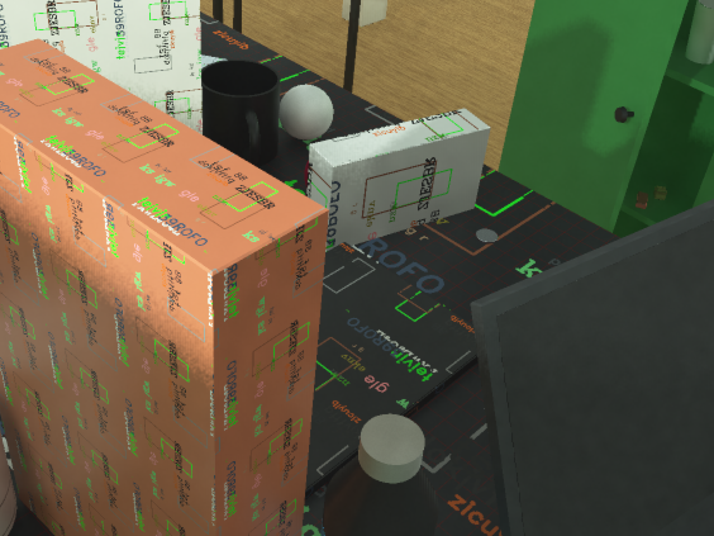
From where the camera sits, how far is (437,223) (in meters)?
0.815

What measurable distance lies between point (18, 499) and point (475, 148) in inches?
18.53

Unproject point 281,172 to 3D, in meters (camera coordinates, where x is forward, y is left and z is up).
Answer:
(0.858, 0.074, 0.094)

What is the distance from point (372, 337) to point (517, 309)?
242 millimetres

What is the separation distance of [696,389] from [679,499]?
71 millimetres

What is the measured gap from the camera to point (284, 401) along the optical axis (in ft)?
1.171

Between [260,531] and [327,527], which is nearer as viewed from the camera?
[260,531]

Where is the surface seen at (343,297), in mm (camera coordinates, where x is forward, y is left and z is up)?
(706, 11, -23)

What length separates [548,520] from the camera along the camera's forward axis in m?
0.483

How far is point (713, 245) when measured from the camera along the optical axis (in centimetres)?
52.6

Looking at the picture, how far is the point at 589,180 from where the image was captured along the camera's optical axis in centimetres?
162.6

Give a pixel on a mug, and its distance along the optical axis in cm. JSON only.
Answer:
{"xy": [244, 112], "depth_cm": 81.0}

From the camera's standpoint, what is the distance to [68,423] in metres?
0.429

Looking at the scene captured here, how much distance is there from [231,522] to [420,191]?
0.460 meters

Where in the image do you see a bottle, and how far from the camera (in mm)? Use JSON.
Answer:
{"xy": [377, 525], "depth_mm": 410}

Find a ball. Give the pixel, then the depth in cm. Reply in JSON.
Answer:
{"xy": [305, 112], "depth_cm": 87.2}

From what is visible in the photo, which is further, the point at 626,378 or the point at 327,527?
the point at 626,378

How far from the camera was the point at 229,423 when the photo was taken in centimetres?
33.2

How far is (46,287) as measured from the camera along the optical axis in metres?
0.375

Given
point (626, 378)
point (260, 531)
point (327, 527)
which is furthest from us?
point (626, 378)
